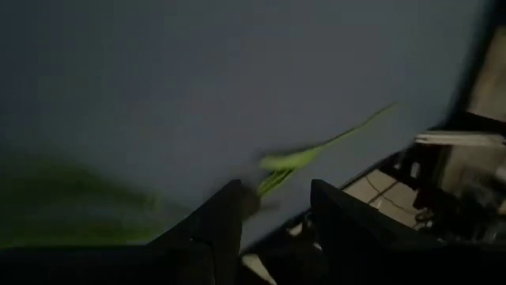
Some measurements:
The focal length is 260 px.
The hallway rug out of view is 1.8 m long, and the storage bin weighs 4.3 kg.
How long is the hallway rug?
The hallway rug is 1.8 m long.
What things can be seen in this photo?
A slim green object, a grey surface, dark gripper fingers, a blurry green patch and some clutter over a pale floor.
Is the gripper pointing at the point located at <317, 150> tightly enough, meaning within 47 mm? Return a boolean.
false
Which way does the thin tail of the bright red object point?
It's yellow-green, and its tail points up and right.
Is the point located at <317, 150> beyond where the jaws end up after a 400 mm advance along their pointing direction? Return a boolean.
false
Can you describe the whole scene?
The photo is dim and blurry, with a large grey-blue surface filling much of it. A slim yellow-green object with a thin tail lies near two dark gripper fingers at the bottom. Dark clutter and a pale floor show on the right, and a blurry green patch is on the left.
